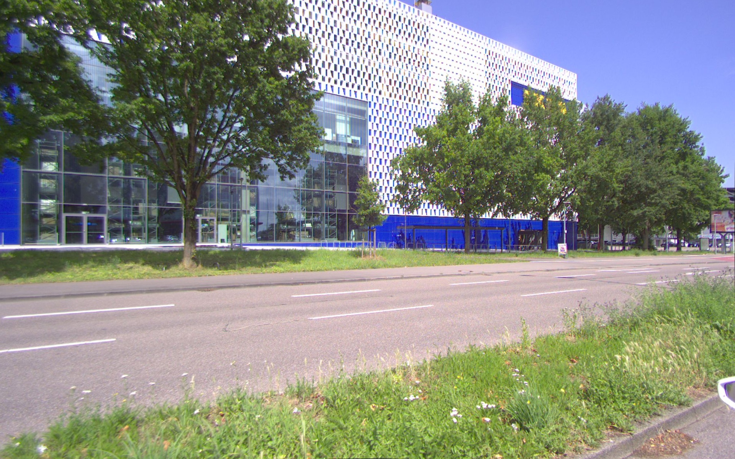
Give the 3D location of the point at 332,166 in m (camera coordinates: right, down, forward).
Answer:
(-5.07, -8.52, 51.02)

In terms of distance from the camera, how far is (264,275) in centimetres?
1505

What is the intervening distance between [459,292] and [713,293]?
5283 millimetres

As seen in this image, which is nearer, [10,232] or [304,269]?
[304,269]

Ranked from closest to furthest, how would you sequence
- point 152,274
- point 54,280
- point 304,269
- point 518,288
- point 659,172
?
point 518,288
point 54,280
point 152,274
point 304,269
point 659,172

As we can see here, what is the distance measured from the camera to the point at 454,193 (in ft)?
101

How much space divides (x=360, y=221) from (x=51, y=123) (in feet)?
48.0

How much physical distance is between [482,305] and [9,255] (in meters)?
21.1

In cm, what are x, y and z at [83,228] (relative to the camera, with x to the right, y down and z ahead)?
(-2173, -23, 2852)

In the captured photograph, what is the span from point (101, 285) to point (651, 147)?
172ft

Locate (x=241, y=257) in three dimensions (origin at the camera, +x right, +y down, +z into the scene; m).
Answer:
(-7.15, 1.32, 20.90)

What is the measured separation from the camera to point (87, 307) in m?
8.61

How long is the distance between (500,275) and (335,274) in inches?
278

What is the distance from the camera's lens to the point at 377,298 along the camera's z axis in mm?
9182

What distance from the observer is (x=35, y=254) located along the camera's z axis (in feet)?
57.6

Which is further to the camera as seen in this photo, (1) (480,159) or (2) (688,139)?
(2) (688,139)

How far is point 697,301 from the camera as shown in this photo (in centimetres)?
567

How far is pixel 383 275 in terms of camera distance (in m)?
16.3

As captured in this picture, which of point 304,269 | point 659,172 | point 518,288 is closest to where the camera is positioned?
point 518,288

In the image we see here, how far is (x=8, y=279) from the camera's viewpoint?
41.6 feet

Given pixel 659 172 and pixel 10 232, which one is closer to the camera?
pixel 10 232

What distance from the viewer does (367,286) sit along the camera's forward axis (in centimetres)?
1231

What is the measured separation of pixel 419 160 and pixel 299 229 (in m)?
14.1
